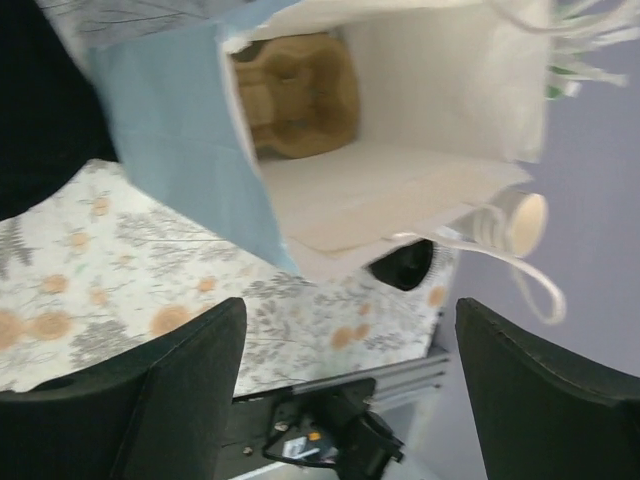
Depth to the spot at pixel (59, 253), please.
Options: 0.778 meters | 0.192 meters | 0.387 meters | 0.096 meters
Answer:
0.387 meters
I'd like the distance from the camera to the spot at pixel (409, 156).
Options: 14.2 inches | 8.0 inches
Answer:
14.2 inches
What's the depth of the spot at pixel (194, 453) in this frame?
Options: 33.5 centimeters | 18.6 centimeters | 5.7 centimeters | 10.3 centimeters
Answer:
10.3 centimeters
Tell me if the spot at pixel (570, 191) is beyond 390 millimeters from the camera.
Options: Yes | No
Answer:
Yes
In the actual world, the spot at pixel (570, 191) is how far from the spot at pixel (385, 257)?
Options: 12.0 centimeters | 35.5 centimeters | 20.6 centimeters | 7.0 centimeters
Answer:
35.5 centimeters
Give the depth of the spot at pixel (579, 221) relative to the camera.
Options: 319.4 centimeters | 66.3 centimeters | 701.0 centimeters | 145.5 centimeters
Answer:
66.3 centimeters
